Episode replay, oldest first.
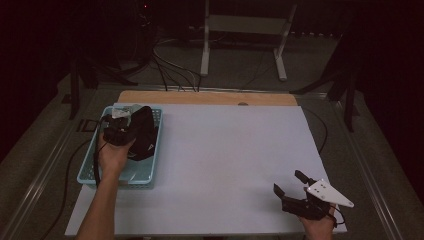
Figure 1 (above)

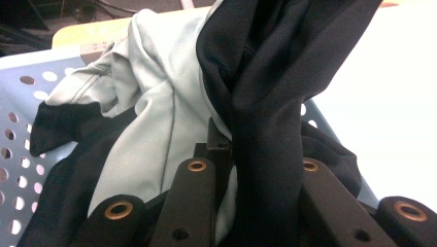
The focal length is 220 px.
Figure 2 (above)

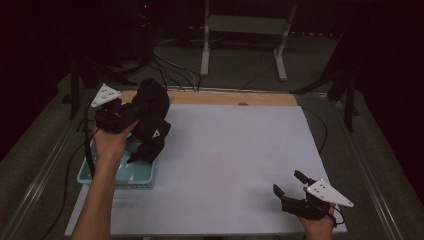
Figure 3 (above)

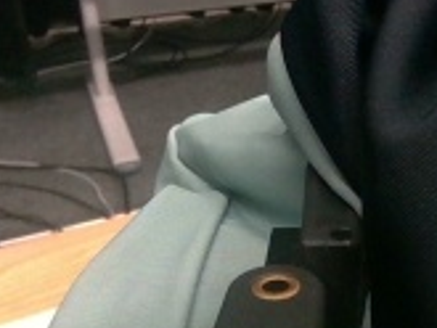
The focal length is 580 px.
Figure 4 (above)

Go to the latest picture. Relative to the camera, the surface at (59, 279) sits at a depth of 45 centimetres.
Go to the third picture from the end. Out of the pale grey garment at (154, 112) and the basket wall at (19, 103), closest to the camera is the pale grey garment.
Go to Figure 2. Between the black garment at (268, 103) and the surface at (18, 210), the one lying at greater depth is the surface at (18, 210).
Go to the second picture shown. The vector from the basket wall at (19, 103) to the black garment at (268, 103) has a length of 19 centimetres.
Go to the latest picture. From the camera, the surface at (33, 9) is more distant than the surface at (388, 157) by 168 centimetres.
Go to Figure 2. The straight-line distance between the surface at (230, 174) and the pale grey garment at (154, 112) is 6 centimetres.
